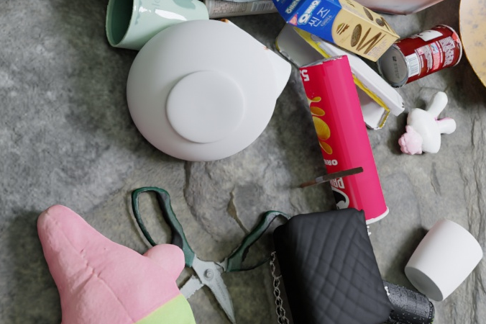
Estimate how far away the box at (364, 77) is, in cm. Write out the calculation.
Edge pixels: (286, 24), (394, 116)
Physical size across the view ≈ 20.5 cm
Size in the image = sqrt((394 - 286)^2 + (116 - 24)^2) = 142 px
Focal length ≈ 660 px
Depth = focal length * physical size / size in the image = 660 * 20.5 / 142 = 95.3 cm
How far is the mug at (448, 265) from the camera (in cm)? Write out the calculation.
Edge pixels: (467, 230), (419, 292)
Physical size across the view ≈ 11.3 cm
Size in the image = sqrt((467 - 419)^2 + (292 - 230)^2) = 78 px
Depth = focal length * physical size / size in the image = 660 * 11.3 / 78 = 95.6 cm
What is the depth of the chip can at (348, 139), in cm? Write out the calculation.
Edge pixels: (322, 60), (367, 223)
Physical size across the view ≈ 22.7 cm
Size in the image = sqrt((367 - 322)^2 + (223 - 60)^2) = 169 px
Depth = focal length * physical size / size in the image = 660 * 22.7 / 169 = 88.7 cm
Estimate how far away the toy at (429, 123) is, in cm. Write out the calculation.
Edge pixels: (447, 95), (402, 152)
Physical size across the view ≈ 11.2 cm
Size in the image = sqrt((447 - 402)^2 + (152 - 95)^2) = 73 px
Depth = focal length * physical size / size in the image = 660 * 11.2 / 73 = 101.3 cm
